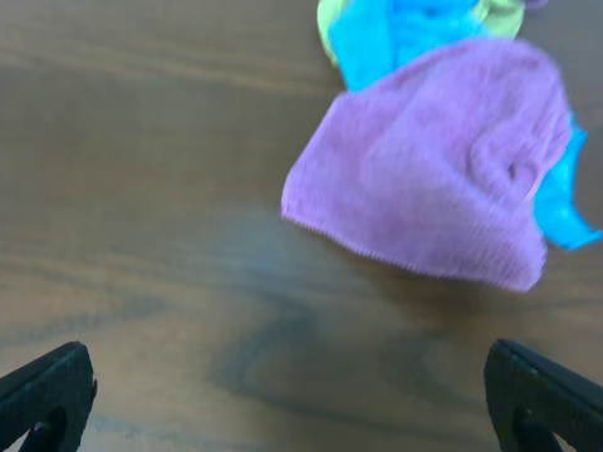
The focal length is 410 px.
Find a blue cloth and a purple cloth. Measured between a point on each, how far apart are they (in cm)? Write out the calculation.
Blue cloth: at (385, 32), depth ≈ 30.5 cm
Purple cloth: at (435, 146), depth ≈ 23.8 cm
Offset in the image plane ≈ 9.9 cm
Depth offset = 30.5 - 23.8 = 6.7 cm
Total distance = √(offset in the image plane² + depth offset²) = √(9.9² + 6.7²) = 12.0 cm
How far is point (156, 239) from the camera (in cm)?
24.6
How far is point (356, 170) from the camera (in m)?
0.263
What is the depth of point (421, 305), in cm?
23.9
